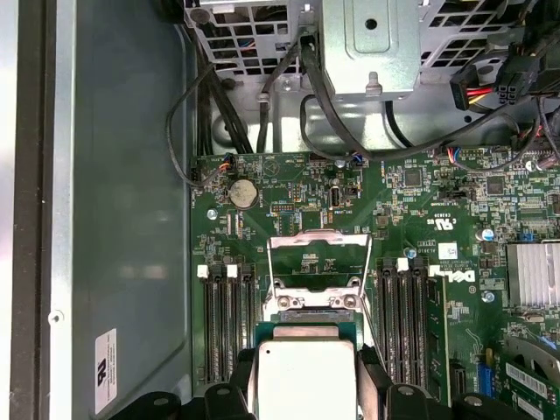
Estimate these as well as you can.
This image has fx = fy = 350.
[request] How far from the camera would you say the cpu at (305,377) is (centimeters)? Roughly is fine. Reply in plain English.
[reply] The cpu at (305,377) appears at a camera distance of 15 cm.
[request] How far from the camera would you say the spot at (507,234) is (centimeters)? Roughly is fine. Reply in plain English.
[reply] The spot at (507,234) appears at a camera distance of 24 cm.
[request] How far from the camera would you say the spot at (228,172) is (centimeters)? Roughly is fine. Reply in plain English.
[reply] The spot at (228,172) appears at a camera distance of 26 cm.
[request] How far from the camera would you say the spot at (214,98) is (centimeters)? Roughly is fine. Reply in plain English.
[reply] The spot at (214,98) appears at a camera distance of 27 cm.
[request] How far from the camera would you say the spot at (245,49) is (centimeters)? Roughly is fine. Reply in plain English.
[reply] The spot at (245,49) appears at a camera distance of 23 cm.
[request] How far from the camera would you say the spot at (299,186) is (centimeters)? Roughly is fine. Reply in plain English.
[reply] The spot at (299,186) appears at a camera distance of 25 cm.
